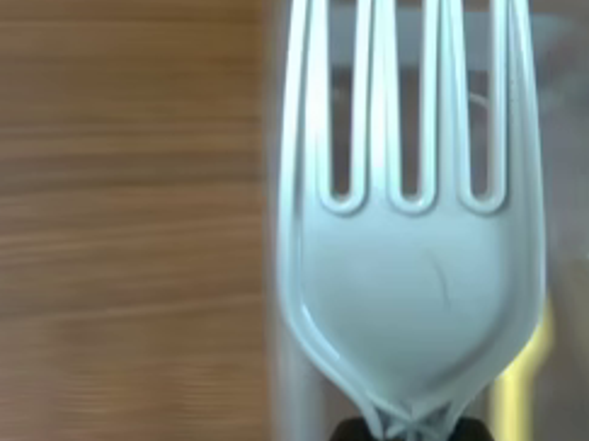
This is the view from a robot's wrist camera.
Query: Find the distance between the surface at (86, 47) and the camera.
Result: about 12.2 inches
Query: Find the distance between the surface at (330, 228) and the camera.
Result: about 3.5 inches
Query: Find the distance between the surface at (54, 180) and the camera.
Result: about 11.9 inches
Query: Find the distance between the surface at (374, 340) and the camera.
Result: about 3.5 inches
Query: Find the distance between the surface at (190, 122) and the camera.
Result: about 12.3 inches
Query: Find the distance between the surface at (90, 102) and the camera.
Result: about 12.2 inches
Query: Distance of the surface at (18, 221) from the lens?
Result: about 11.8 inches
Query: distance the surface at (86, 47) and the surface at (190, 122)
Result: about 1.9 inches
